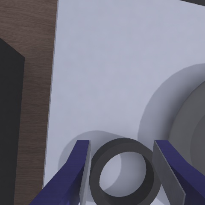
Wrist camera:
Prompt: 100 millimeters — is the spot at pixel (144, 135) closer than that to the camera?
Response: Nope.

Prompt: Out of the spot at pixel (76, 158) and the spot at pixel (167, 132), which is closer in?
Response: Of the spot at pixel (76, 158) and the spot at pixel (167, 132), the shallower in depth is the spot at pixel (76, 158).

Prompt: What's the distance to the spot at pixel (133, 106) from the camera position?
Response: The spot at pixel (133, 106) has a depth from the camera of 231 millimeters.

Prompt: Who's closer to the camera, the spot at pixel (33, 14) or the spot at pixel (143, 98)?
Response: In this photo, of the spot at pixel (33, 14) and the spot at pixel (143, 98), the one closer to the camera is the spot at pixel (143, 98).

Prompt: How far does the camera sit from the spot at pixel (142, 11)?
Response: The camera's distance to the spot at pixel (142, 11) comes out to 228 millimeters.

